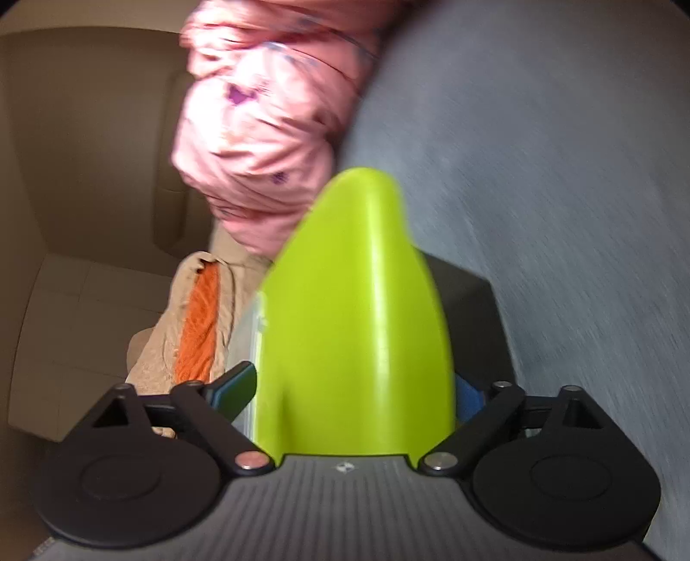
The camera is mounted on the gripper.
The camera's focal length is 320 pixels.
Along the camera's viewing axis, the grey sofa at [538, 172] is 18.7 cm out.
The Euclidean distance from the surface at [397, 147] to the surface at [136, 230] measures 285.0 cm.
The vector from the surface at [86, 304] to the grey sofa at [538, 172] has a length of 375.2 cm.
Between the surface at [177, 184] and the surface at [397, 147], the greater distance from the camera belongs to the surface at [177, 184].
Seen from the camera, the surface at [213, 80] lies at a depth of 50.5 cm.
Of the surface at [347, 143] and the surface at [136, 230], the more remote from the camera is the surface at [136, 230].
